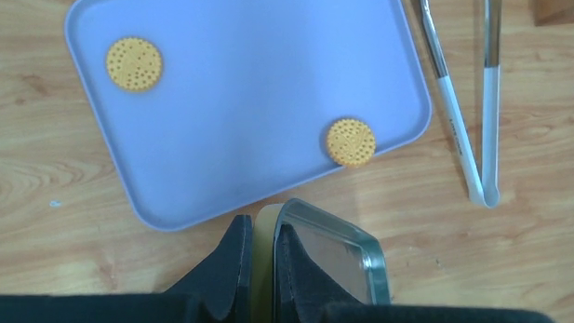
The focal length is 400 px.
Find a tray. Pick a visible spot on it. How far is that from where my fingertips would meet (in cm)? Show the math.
Where the fingertips would meet: at (264, 228), depth ≈ 14.9 cm
Tray: at (274, 25), depth ≈ 38.1 cm
Forward = object depth − fingertip depth = 38.1 − 14.9 = 23.2 cm
Right of the fingertips ≈ 0.9 cm
Down from the fingertips ≈ -16.3 cm
Total distance = √(forward² + right² + down²) = √(23.2² + 0.9² + (-16.3)²) = 28.4 cm
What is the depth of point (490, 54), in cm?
40.7
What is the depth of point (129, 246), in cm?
37.4
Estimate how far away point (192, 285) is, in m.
0.09
